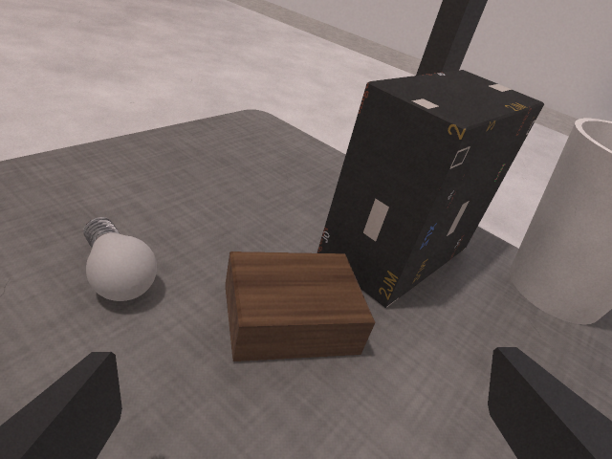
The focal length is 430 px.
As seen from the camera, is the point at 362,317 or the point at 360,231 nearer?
the point at 362,317

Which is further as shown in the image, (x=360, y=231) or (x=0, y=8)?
(x=0, y=8)

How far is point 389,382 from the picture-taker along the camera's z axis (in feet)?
0.531

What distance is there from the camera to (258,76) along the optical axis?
0.416m

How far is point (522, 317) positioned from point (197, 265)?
0.155 meters

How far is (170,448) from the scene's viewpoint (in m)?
0.127

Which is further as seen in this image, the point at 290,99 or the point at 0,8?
the point at 0,8

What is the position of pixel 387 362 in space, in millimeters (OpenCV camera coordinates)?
(32, 52, 169)

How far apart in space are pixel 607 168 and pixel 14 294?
0.762ft

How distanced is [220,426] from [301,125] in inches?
9.97

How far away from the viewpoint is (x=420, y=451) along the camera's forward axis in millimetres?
142

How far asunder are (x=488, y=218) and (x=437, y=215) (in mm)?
130

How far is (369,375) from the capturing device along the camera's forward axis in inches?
6.41

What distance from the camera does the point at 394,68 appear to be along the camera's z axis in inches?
22.03

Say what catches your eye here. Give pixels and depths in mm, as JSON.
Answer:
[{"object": "block", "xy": [295, 306], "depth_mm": 154}, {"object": "bulb", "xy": [118, 262], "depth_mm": 152}, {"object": "cup", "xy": [572, 231], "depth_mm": 192}, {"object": "box", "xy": [422, 174], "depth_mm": 160}]

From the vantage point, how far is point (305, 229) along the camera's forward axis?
0.229m

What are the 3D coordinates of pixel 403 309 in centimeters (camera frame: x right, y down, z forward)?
(4.4, 3.6, 19.6)

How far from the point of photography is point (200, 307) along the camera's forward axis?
172 millimetres
